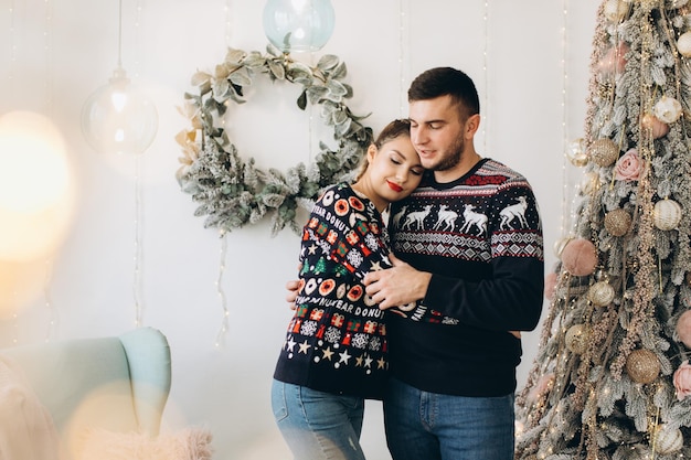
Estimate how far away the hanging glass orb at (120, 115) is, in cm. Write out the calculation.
Opposite edges: (92, 92), (148, 147)
Actual span ≈ 26.0 cm
Span in pixels = √((148 - 92)² + (147 - 92)²) = 78 px
Focal length ≈ 730 px
Distance = focal length × actual span / span in pixels = 730 × 26.0 / 78 = 243.3 cm
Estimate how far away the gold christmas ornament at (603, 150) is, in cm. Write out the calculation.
Opposite edges: (588, 152), (619, 152)
Actual span ≈ 9.5 cm
Span in pixels = 619 - 588 = 31 px
Distance = focal length × actual span / span in pixels = 730 × 9.5 / 31 = 223.7 cm
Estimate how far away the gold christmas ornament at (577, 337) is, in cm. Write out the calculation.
Opposite edges: (577, 323), (577, 354)
Actual span ≈ 9.3 cm
Span in pixels = 354 - 323 = 31 px
Distance = focal length × actual span / span in pixels = 730 × 9.3 / 31 = 219.0 cm
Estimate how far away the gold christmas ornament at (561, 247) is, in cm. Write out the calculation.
Opposite edges: (571, 235), (557, 257)
Actual span ≈ 8.1 cm
Span in pixels = √((571 - 557)² + (257 - 235)²) = 26 px
Distance = focal length × actual span / span in pixels = 730 × 8.1 / 26 = 227.4 cm
